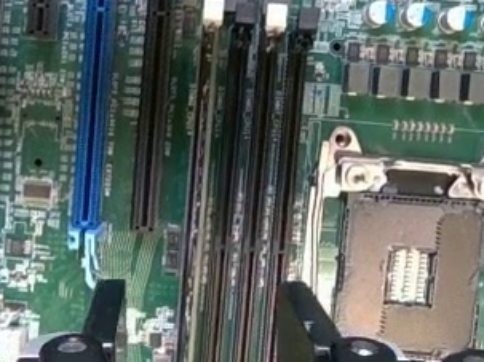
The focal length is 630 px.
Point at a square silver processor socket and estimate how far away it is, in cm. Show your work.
Position in the image: (422, 265)
Edges: (342, 267), (477, 282)
Size in the image = √((477 - 342)² + (282 - 267)²) = 136 px
True size ≈ 4.8 cm
Distance from the camera = focal length · true size / size in the image = 630 · 4.8 / 136 = 22.2 cm
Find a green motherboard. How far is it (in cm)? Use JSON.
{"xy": [29, 163], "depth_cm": 22.8}
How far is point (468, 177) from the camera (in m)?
0.22
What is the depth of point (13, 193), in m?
0.23
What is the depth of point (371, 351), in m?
0.11
